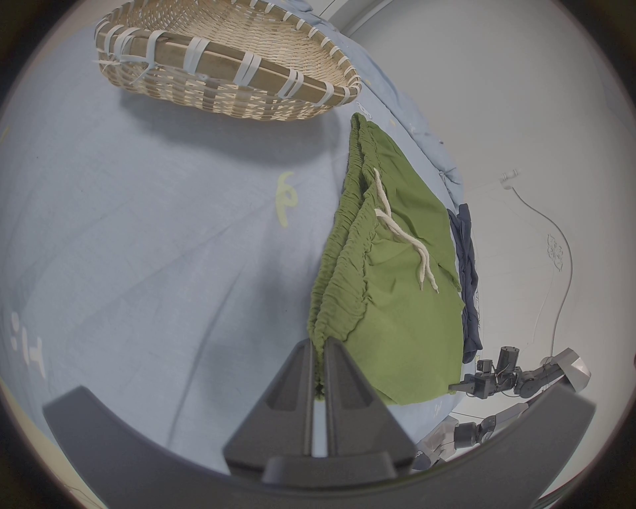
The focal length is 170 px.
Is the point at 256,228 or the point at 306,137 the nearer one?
the point at 256,228

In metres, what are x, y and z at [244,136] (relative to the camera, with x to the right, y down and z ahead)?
(-0.064, -0.103, 0.124)

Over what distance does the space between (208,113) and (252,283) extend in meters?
0.149

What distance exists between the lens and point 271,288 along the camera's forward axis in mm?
116

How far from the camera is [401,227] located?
0.216 metres

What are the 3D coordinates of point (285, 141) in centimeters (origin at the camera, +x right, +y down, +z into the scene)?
(-3.3, -11.2, 14.9)

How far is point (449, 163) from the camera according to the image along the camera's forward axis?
0.684 metres

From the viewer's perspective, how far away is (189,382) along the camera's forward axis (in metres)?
0.070

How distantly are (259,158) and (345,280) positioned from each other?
121 millimetres

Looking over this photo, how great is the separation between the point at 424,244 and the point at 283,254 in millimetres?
238

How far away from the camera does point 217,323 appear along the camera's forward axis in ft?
0.294

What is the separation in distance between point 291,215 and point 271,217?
0.019 metres

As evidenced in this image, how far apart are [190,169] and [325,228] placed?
0.391 ft

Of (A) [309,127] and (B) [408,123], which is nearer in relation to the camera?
(A) [309,127]

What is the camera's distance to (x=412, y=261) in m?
0.199

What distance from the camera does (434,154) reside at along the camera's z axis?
24.15 inches

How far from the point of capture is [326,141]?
19.0 centimetres

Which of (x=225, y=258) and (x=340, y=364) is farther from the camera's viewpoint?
(x=225, y=258)

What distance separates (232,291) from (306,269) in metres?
0.059

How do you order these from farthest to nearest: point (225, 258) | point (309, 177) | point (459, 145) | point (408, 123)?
point (459, 145) > point (408, 123) > point (309, 177) > point (225, 258)

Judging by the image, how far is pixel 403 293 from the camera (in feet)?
0.571

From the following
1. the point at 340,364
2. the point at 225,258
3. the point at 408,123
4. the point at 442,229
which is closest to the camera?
the point at 340,364

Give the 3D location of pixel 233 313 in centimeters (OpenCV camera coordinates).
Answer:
(-5.2, 3.7, 9.7)
